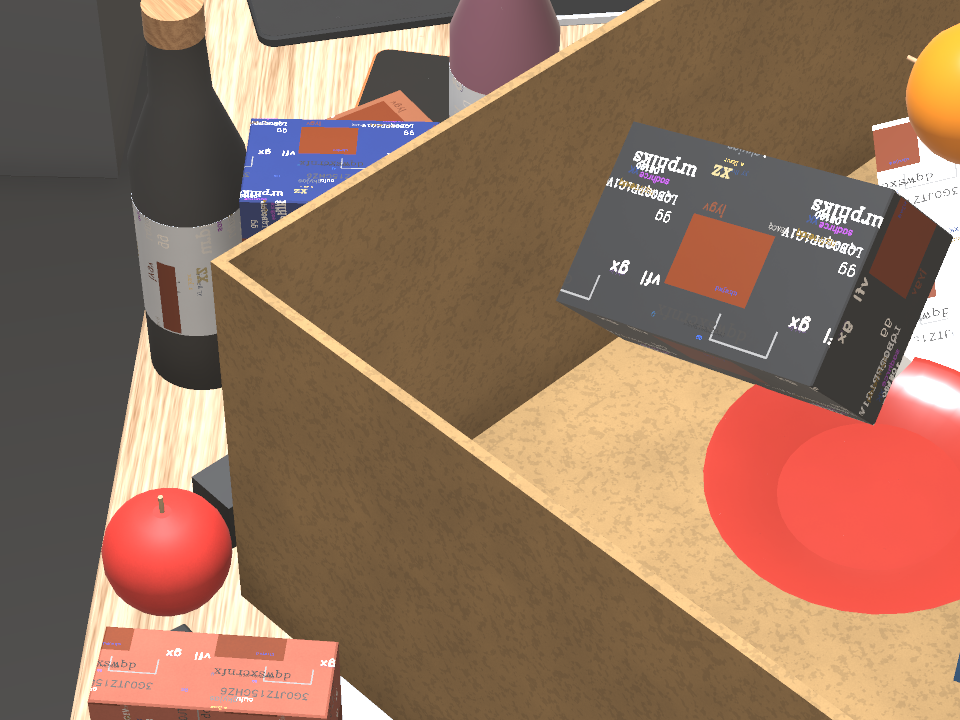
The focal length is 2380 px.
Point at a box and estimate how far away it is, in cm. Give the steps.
Pixel: (757, 268)
Edge pixels: (596, 208), (918, 319)
Apparent size = √((918 - 596)² + (319 - 208)²) = 341 px
True size ≈ 16.4 cm
Depth = focal length · true size / apparent size = 2380 · 16.4 / 341 = 114.5 cm
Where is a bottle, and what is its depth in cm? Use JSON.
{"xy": [183, 193], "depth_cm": 118.1}
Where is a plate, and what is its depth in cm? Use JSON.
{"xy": [845, 494], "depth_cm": 108.9}
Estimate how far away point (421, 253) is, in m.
1.124
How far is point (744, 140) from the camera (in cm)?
129.4
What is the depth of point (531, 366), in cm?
125.2
